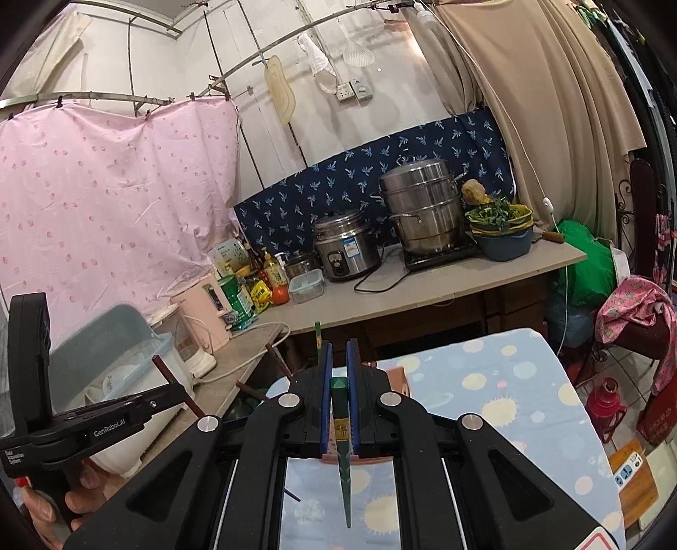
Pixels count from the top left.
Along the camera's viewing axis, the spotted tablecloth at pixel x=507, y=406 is 338 mm out.
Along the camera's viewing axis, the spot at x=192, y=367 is 690 mm out.
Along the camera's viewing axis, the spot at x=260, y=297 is 1175 mm out.
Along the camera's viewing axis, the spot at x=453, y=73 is 855 mm out.
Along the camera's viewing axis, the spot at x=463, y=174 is 1033 mm out.
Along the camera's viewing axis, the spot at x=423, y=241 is 895 mm out.
